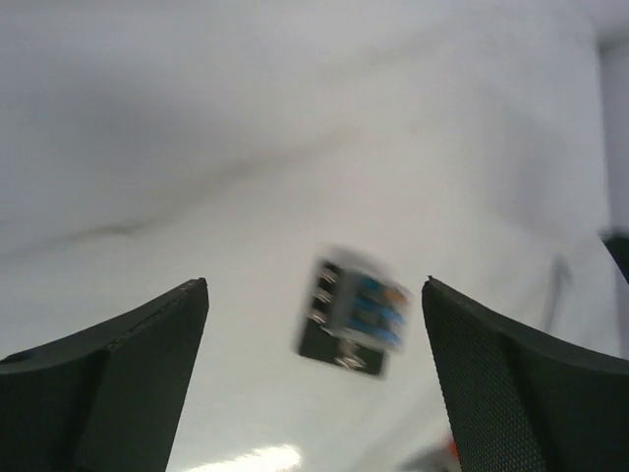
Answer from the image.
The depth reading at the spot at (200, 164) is 0.238 metres.
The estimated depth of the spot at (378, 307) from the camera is 0.288 metres.
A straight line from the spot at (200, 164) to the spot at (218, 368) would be 0.125 metres long.
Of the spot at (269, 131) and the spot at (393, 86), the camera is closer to the spot at (269, 131).
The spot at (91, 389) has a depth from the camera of 0.075 metres.
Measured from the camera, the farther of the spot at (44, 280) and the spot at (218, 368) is the spot at (218, 368).
